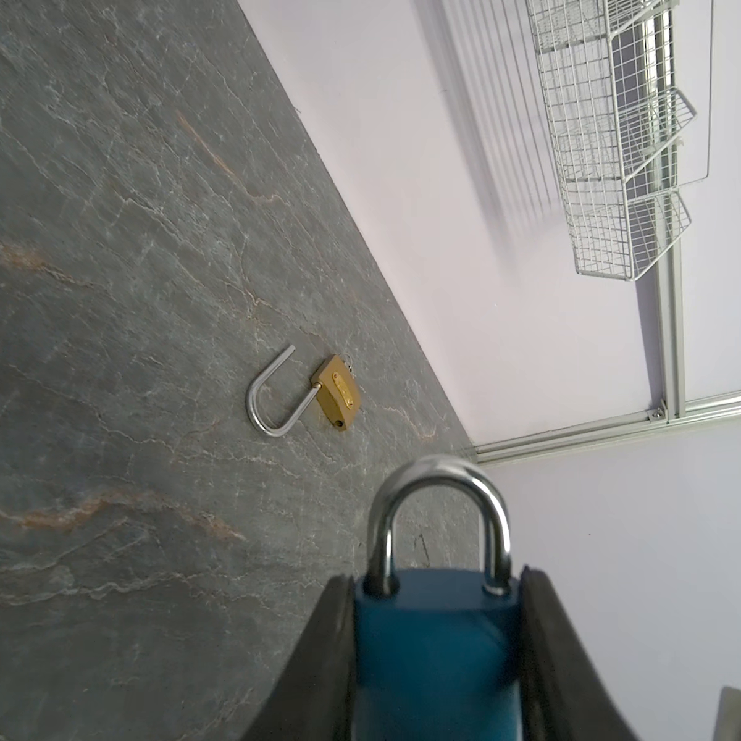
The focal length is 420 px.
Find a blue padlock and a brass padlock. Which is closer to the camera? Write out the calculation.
Blue padlock: at (435, 619), depth ≈ 7.8 cm
Brass padlock: at (340, 392), depth ≈ 39.4 cm
Compare the depths: 7.8 < 39.4
Answer: blue padlock
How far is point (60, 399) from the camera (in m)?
0.20
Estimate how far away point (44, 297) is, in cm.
19.9
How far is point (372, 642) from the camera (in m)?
0.08
